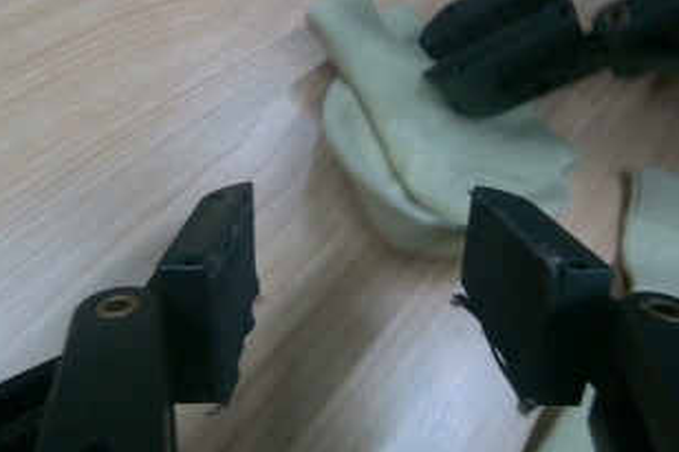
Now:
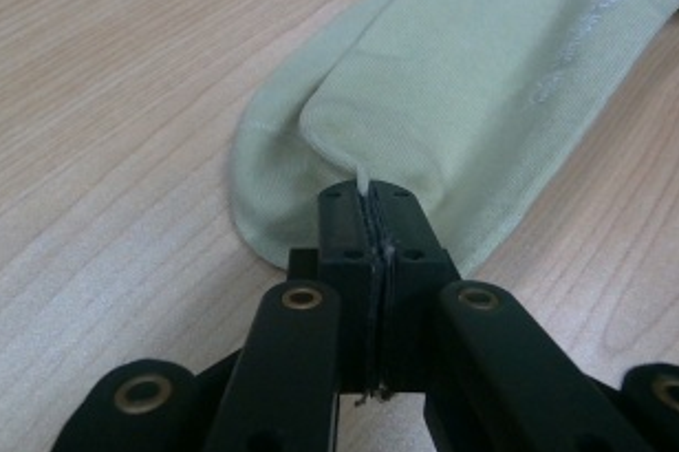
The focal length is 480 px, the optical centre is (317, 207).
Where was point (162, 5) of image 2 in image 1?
[4, 175]
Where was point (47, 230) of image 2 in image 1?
out of view
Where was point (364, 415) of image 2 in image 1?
out of view
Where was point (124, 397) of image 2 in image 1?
on the gripper
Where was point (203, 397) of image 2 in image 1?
on the gripper
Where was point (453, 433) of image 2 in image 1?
on the gripper
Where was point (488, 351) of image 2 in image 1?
on the gripper
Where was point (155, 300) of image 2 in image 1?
out of view
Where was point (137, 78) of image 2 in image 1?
out of view
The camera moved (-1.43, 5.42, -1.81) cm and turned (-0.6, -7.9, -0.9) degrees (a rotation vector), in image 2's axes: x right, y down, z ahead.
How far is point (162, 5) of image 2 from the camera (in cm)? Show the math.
In image 1: (4, 175)
Lens distortion: small
Corrected for the turn = (4, 175) rotated by (0.6, 7.9, 0.9) degrees = (91, 168)
Disparity in y = 168 - 5 = 163 px
Pixels from centre = 168 - 207 = -39 px
Depth = (focal length · move down - pixels from centre · move ahead) / disparity = (480 · 5.42 - (-39) · (-1.81)) / 163 = (2601.6 - 70.59) / 163 = 2531.01 / 163 = 15.5 cm
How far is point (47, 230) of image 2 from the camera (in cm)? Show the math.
In image 1: out of view, so can't triangulate
Estimated depth ≈ 12.3 cm
